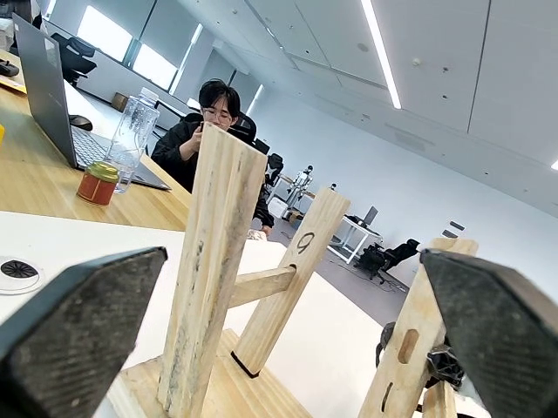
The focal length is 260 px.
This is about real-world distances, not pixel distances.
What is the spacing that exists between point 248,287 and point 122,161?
0.50 m

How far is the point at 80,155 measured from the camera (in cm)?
60.7

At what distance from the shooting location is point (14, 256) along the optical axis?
27.8cm

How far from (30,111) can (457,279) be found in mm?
1003

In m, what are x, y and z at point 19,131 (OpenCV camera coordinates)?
(-0.575, -0.212, 0.559)

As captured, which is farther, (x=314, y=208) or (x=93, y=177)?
(x=93, y=177)

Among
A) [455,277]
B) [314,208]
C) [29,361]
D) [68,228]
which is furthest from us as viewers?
[68,228]

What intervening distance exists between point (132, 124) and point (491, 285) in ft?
2.12

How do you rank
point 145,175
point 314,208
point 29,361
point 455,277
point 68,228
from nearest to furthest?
1. point 29,361
2. point 455,277
3. point 314,208
4. point 68,228
5. point 145,175

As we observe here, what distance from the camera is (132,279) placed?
7.5 centimetres

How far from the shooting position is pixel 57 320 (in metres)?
0.05

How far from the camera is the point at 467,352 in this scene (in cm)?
7.1

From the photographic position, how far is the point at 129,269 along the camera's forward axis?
0.243ft

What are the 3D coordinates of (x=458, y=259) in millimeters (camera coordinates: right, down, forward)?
(49, 9, 76)

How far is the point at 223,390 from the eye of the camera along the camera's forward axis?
0.863 feet

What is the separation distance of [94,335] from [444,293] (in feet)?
0.31

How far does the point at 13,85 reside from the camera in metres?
0.78

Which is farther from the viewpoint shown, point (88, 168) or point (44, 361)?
point (88, 168)

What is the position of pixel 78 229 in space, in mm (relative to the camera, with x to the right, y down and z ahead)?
(-298, 0, 378)

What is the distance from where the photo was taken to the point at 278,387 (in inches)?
12.16

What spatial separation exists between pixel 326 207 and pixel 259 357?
184mm

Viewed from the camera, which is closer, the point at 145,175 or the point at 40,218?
the point at 40,218

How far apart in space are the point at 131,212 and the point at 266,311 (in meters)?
0.40
